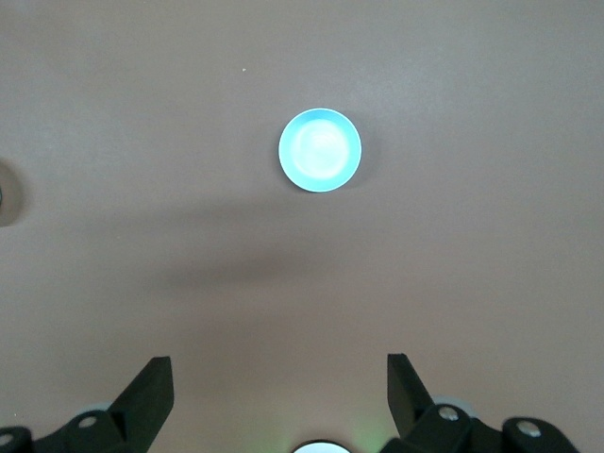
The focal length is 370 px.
As seen by the hand camera, should the hand move up or down to line up on the blue bowl at pixel (319, 151)? up
How far forward along the tool axis does the blue bowl at pixel (319, 151) sit relative to the gripper's fingertips? 0.425 m
Align with the blue bowl at pixel (319, 151): left or right? right
